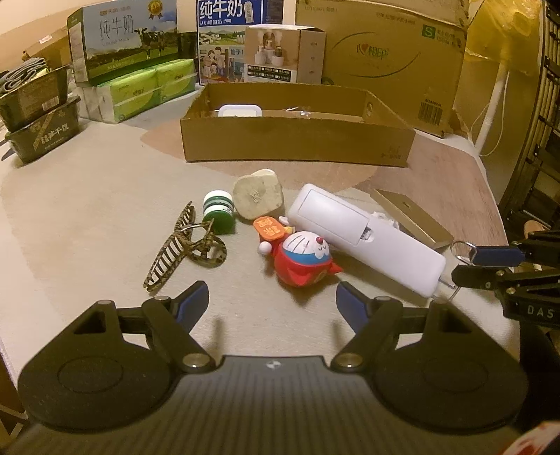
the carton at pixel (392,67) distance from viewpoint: 45.7 centimeters
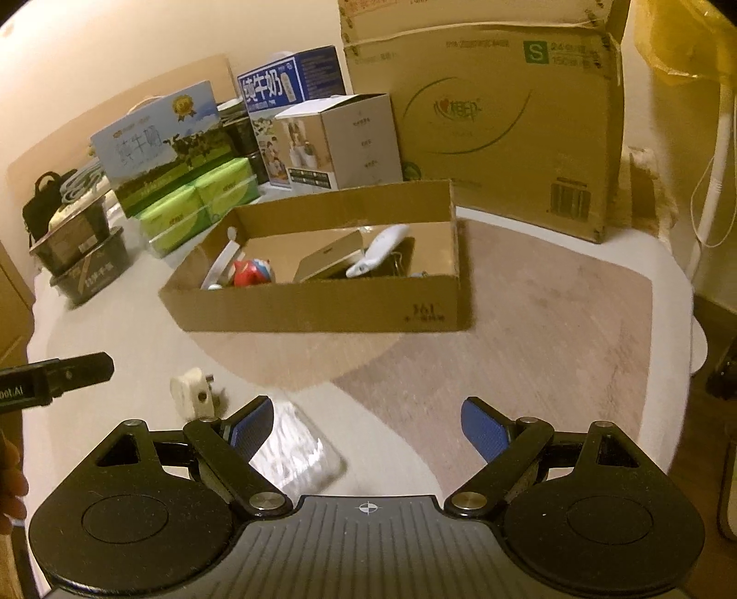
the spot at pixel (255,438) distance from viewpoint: 10.5 centimeters
